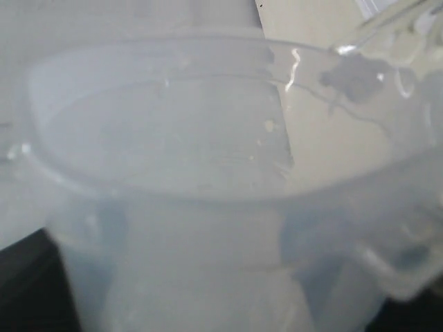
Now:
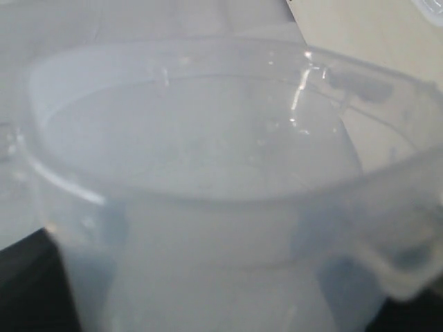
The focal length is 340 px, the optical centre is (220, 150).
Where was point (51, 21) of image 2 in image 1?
out of view
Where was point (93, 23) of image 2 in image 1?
out of view
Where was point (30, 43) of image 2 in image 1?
out of view
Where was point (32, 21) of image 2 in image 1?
out of view
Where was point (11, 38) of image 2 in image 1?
out of view
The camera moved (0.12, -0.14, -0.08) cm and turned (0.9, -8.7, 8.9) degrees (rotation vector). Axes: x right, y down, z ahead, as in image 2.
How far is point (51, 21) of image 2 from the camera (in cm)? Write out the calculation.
Same point in image 1: out of view, so can't triangulate
Depth ≈ 68.1 cm
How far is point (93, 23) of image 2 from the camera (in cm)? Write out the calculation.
Same point in image 1: out of view, so can't triangulate
Depth ≈ 67.1 cm
